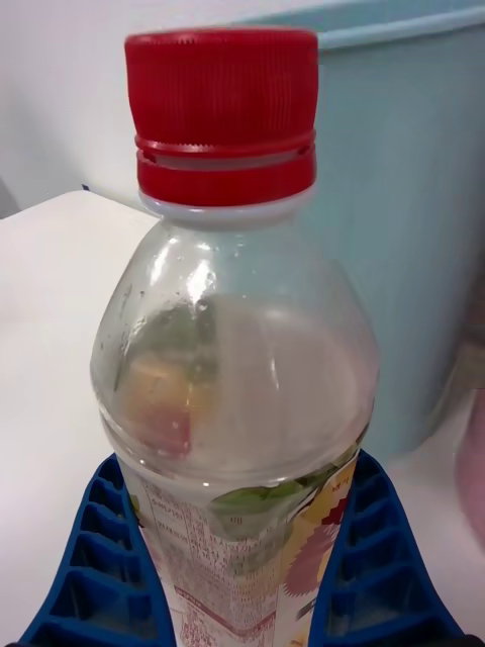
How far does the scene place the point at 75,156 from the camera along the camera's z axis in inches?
27.19

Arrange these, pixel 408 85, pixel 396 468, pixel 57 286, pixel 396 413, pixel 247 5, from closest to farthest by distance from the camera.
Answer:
pixel 408 85
pixel 396 413
pixel 396 468
pixel 247 5
pixel 57 286

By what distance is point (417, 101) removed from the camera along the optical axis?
0.112 meters

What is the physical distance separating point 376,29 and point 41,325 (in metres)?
0.400

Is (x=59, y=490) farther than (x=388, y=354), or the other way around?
(x=59, y=490)

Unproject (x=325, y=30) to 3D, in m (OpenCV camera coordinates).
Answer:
(0.049, -0.166, 0.221)

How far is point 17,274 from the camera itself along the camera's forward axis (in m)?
0.505

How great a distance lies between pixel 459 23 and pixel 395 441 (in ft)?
0.659

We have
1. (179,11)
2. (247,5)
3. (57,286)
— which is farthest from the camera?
(57,286)

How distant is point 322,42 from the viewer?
0.338 ft

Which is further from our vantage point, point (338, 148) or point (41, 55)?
point (41, 55)

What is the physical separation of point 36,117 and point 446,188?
809mm

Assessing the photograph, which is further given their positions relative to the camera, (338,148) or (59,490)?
(59,490)

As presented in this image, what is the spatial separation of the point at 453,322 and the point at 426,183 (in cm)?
7.9

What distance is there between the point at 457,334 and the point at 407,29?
0.137 metres

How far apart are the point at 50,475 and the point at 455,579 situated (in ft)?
0.823

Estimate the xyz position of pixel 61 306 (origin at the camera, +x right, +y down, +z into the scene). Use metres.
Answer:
(-0.193, -0.022, 0.432)

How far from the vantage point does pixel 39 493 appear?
0.263m

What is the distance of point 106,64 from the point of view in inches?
18.57

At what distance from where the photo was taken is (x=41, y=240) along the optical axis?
575mm

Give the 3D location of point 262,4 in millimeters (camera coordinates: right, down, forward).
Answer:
(18, -238, 289)

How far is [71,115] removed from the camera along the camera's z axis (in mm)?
618

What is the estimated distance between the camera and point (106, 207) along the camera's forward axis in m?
0.636
